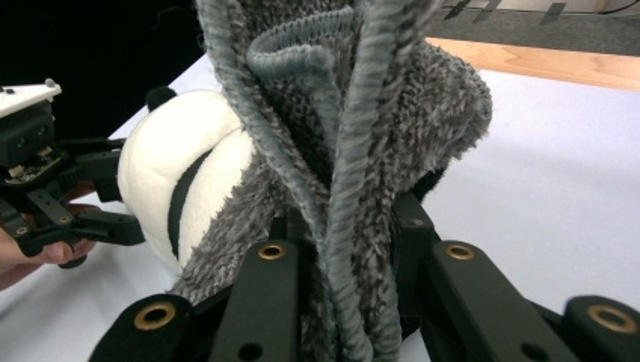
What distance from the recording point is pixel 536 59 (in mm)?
326

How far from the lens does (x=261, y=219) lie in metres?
0.095

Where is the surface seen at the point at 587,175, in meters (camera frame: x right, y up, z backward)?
(0.182, 0.003, -0.220)

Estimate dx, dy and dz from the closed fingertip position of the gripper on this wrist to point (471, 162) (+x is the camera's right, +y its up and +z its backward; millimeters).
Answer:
(112, 21, -146)

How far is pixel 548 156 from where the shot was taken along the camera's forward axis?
0.238 m

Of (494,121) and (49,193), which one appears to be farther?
(494,121)

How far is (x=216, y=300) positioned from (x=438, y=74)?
78 mm

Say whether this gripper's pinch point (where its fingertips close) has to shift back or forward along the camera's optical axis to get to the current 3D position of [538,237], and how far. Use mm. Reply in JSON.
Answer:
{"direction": "forward", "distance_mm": 96}

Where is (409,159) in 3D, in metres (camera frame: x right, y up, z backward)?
(0.023, 0.006, -0.085)

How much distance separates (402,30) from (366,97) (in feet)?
0.053

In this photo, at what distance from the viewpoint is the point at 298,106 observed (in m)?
0.078

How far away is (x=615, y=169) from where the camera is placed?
216mm

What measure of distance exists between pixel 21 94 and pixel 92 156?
6.2 centimetres

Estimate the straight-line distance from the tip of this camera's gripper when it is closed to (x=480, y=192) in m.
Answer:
0.169

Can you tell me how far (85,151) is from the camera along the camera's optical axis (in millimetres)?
271

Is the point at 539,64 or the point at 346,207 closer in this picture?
the point at 346,207

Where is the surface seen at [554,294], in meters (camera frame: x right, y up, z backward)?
(0.136, -0.066, -0.188)

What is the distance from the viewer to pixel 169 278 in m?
0.299

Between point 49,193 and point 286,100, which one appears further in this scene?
point 49,193

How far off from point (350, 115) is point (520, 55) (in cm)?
35.7

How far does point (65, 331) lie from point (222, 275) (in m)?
0.320

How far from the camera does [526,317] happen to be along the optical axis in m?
0.054

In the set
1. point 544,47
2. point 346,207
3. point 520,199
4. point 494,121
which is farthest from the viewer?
point 544,47

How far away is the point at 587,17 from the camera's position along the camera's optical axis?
1.238 metres

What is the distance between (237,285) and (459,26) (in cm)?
167.8

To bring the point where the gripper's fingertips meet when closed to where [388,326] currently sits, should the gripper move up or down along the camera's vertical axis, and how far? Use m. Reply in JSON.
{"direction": "down", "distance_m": 0.027}

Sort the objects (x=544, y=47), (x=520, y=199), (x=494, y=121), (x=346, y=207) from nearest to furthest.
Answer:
(x=346, y=207)
(x=520, y=199)
(x=494, y=121)
(x=544, y=47)
